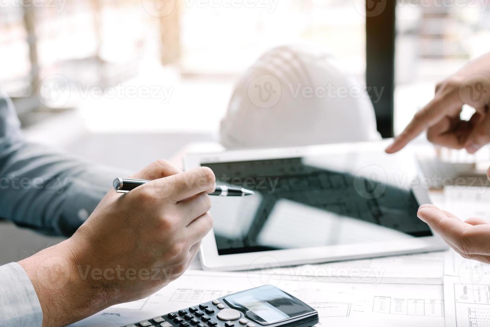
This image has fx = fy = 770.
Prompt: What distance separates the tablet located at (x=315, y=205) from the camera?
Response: 832 mm

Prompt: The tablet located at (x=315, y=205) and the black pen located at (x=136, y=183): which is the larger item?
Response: the tablet

